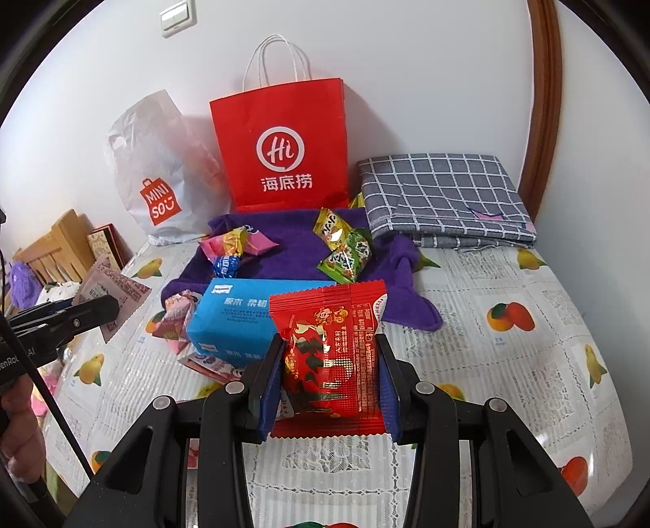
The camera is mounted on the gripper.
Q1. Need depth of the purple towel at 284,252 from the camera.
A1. 40.3 cm.

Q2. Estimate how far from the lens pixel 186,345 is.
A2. 27.8 cm.

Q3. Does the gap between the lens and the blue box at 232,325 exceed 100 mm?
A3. Yep.

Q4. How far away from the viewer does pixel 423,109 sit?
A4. 40.3 cm.

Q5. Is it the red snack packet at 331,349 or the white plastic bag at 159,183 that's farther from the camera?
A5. The white plastic bag.

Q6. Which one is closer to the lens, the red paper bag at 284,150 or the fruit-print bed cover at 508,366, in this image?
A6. The fruit-print bed cover.

